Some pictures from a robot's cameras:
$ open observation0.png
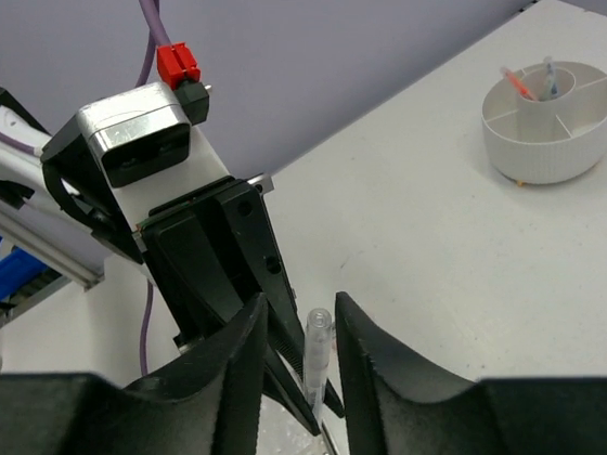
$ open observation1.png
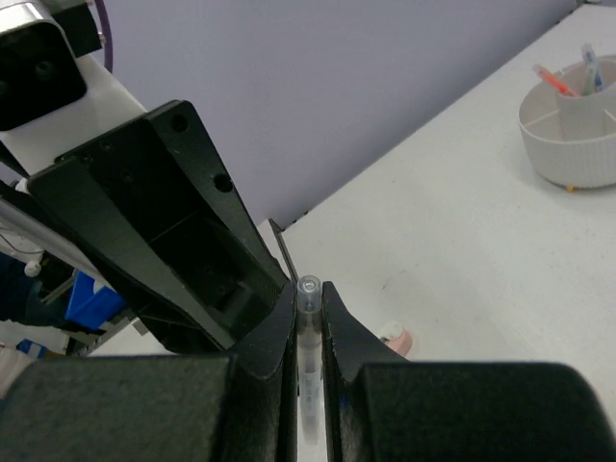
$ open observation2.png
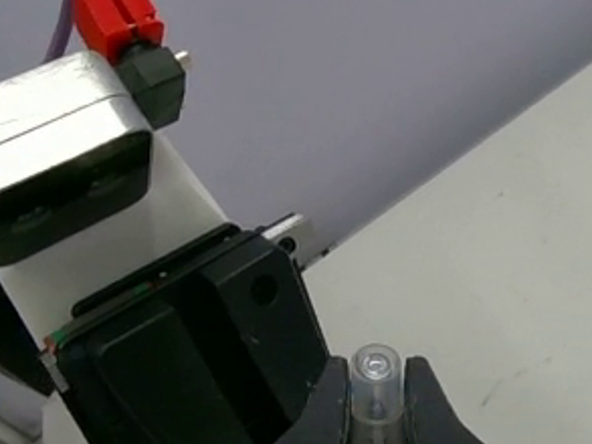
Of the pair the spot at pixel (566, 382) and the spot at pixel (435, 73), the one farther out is the spot at pixel (435, 73).
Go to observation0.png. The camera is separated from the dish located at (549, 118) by 50.0 centimeters.
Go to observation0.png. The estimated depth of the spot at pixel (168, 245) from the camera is 19.8 centimeters.
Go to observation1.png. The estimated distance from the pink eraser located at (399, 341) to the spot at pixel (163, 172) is 36.3 centimeters.
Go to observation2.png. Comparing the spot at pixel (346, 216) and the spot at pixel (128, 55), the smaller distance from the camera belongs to the spot at pixel (128, 55).
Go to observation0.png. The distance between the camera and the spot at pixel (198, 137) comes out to 21.9 centimeters.
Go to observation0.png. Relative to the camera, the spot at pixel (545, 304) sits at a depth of 47.4 centimeters.
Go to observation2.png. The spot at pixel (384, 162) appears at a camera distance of 81.3 centimeters.
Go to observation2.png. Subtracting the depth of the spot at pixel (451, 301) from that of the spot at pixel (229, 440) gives -45.6 centimeters.
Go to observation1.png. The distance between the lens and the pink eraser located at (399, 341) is 45.4 centimeters.
